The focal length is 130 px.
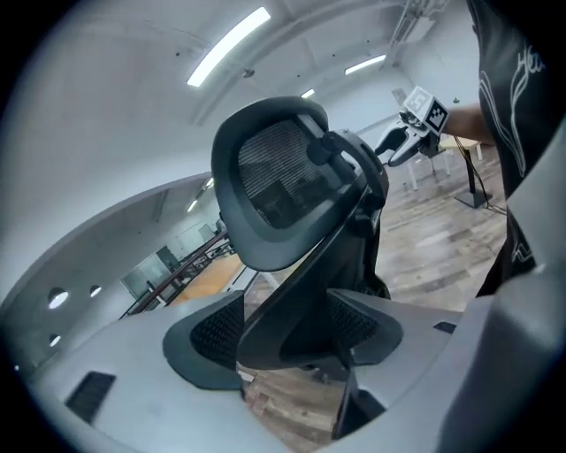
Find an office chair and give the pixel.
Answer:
(301, 310)

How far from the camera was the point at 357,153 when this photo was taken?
13.2 cm

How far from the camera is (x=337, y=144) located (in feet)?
0.46

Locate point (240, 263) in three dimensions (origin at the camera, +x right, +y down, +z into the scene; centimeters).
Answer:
(-40.1, 33.9, 116.2)

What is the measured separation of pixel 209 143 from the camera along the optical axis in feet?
8.47

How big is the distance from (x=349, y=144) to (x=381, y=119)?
5246 millimetres

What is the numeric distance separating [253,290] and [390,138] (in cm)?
227.1

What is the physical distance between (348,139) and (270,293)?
192.8 centimetres

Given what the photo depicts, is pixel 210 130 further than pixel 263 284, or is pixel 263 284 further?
pixel 210 130

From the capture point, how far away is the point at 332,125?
3.57 metres

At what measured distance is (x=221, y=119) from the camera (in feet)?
8.54

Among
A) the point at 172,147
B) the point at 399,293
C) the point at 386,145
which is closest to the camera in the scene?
the point at 386,145

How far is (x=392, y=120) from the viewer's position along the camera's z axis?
9.363 feet

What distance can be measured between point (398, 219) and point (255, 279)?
2.43 m

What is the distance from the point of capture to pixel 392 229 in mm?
1435

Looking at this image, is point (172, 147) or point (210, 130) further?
point (210, 130)

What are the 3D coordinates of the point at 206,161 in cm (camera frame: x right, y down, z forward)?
(-160.6, -132.8, 235.1)

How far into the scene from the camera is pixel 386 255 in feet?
3.92
